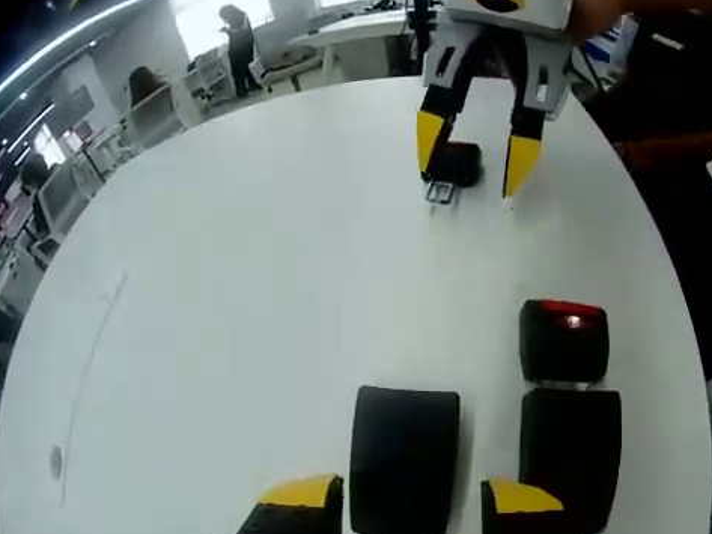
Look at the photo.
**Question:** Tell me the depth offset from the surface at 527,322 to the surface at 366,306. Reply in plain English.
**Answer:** The surface at 366,306 is 5.4cm farther back.

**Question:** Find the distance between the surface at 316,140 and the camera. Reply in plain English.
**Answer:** Approximately 35.6cm.

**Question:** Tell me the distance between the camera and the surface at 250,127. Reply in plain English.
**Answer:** About 44.7cm from the camera.

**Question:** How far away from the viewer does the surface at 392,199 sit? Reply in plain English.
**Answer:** Looks like 25.9cm.

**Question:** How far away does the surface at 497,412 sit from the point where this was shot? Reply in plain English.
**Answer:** I'd estimate 14.2cm.

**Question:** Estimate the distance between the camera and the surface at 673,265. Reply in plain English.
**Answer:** It's 16.9cm away.

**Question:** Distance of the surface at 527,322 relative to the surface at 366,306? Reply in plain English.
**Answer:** approx 9.8cm

